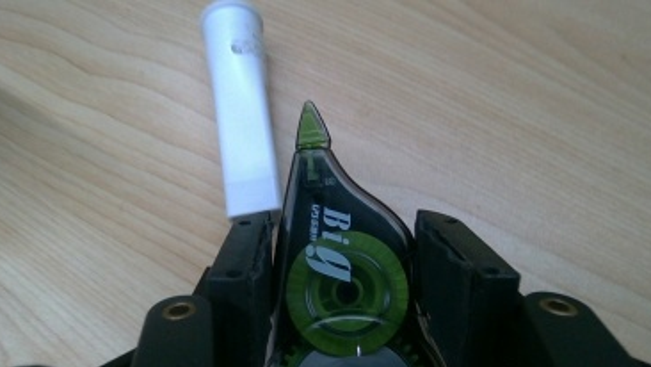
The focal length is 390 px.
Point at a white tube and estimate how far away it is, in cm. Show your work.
Pixel: (232, 18)
Edges: (216, 110), (267, 103)
Size in the image = √((267 - 216)² + (110 - 103)²) = 51 px
True size ≈ 1.9 cm
Distance = focal length · true size / size in the image = 390 · 1.9 / 51 = 14.5 cm
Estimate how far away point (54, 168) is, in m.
0.156
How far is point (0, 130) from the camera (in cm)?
16.2
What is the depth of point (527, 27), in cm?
18.1
